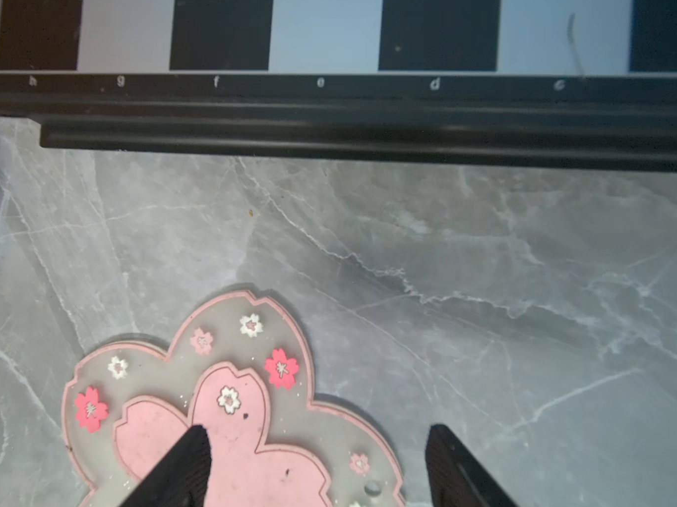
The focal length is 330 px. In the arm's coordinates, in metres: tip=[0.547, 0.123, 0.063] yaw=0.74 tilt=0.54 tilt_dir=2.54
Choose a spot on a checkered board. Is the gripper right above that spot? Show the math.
Checkered board: at (597, 20)
Going straight down, the gripper lands at: (335, 389)
Gap right in the picture ≈ 0.081 m
Gap up in the picture ≈ 0.116 m
Picture right, in the arm's axes = (cos(yaw), sin(yaw)) = (cos(0.74), sin(0.74)) = (0.738, 0.674)
Picture up, in the arm's axes = (-sin(yaw), cos(yaw)) = (-0.674, 0.738)
Move = gap right × picture right + gap up × picture up = 0.081 × (0.738, 0.674) + 0.116 × (-0.674, 0.738) = (-0.018, 0.140) m
New position = tip + move = (0.547, 0.123) + (-0.018, 0.140) = (0.529, 0.263) m
Length of the move = √((-0.018)² + 0.140²) = 0.141 m
Lined up (within 0.02 m)? 0.141 ≥ 0.02, so no
